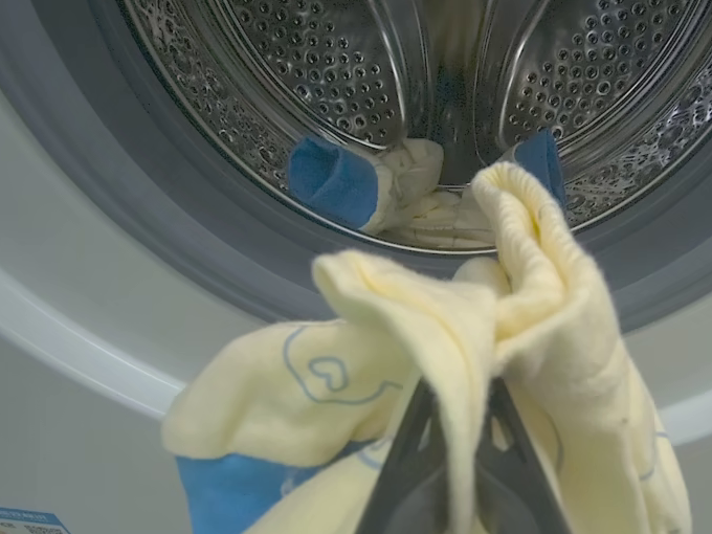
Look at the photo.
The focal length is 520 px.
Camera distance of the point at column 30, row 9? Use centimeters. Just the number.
19
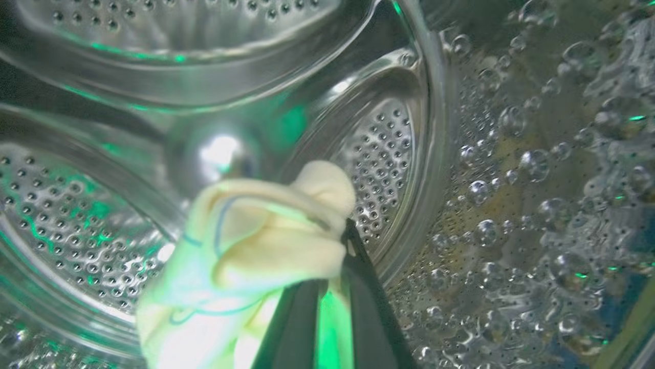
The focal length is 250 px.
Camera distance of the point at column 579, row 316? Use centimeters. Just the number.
15
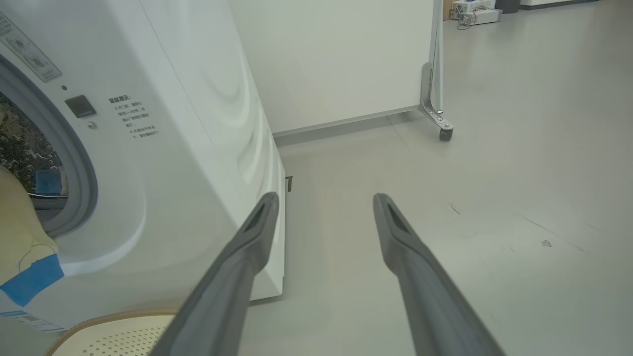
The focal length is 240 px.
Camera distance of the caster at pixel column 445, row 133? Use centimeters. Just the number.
87
